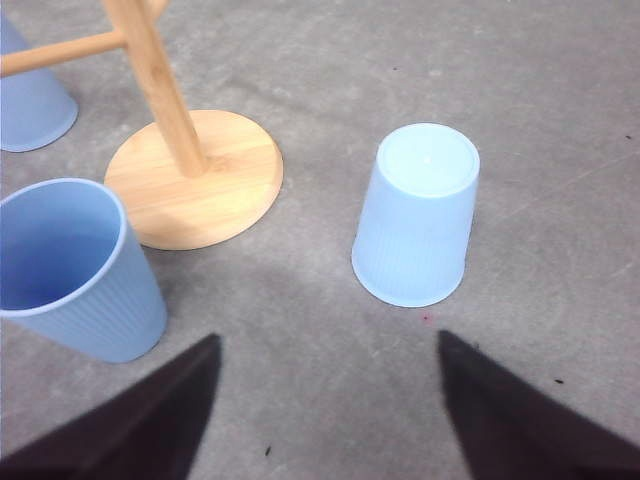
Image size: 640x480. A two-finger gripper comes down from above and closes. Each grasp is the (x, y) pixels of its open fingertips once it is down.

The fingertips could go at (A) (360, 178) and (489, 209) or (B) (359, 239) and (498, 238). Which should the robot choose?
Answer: A

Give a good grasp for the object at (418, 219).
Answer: [[352, 191], [491, 217]]

